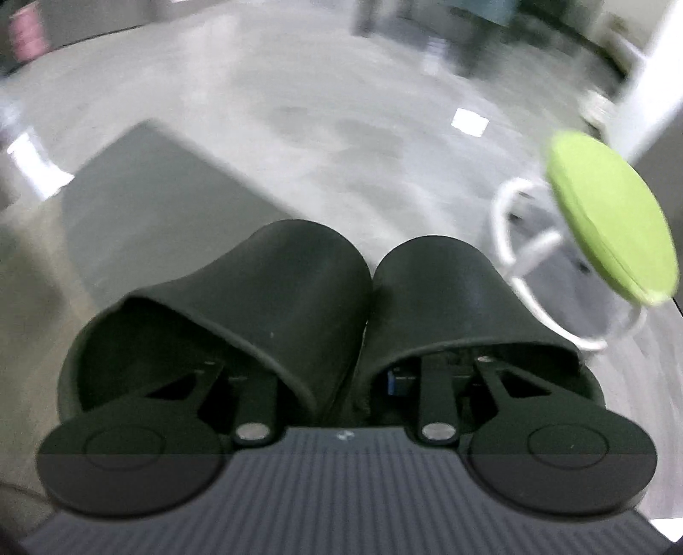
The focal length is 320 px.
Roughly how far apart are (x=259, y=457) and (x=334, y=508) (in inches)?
0.70

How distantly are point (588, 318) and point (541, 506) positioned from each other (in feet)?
1.761

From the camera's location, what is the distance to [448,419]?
0.202 ft

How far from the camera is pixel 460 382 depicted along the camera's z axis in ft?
0.262

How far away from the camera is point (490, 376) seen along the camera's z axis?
0.075m

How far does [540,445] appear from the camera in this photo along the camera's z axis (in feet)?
0.156

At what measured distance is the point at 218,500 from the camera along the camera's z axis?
0.131 feet

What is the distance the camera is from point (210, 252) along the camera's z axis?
0.402 metres

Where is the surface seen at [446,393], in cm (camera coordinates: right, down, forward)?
(2.4, 2.7, 7.0)

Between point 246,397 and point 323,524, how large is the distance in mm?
40

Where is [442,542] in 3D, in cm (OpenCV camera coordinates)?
(1.4, 3.8, 3.3)

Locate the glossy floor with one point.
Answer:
(324, 115)

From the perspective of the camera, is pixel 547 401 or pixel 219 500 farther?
pixel 547 401

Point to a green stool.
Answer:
[605,217]

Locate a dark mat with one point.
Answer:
[141, 192]

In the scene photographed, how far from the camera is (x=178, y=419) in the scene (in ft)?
0.185

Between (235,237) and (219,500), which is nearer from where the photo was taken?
(219,500)

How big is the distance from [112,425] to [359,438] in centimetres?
5.4

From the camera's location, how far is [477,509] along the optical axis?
0.038 metres

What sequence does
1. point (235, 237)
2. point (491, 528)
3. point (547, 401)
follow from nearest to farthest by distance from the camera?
point (491, 528)
point (547, 401)
point (235, 237)
